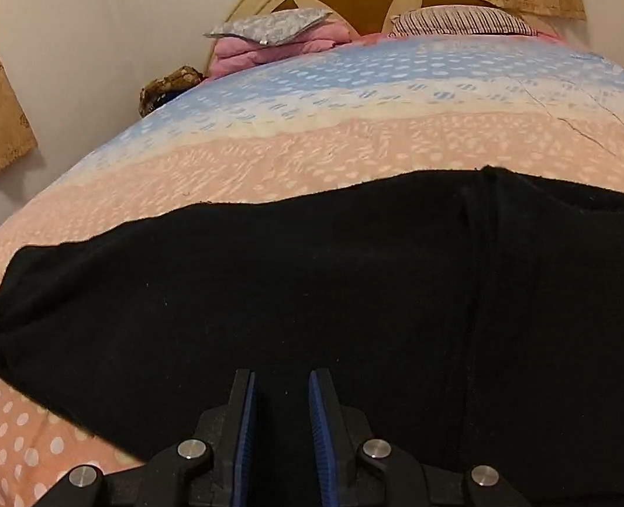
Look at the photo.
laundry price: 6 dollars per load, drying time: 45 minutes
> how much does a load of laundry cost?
a load of laundry costs 6 dollars.
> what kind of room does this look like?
it looks like a bedroom.
> Need depth of the folded black fabric pants at x=334, y=304 from the camera. Report lengths in millimetres. Format: JSON
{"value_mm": 140}
> How far are the spot at pixel x=571, y=271 and the folded black fabric pants at x=334, y=304 from each other? Report lengths in millimetres. Format: JSON
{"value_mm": 97}
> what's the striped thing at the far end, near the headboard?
it's a pillow with a striped cover.
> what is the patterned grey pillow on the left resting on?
a folded pink blanket or bedding
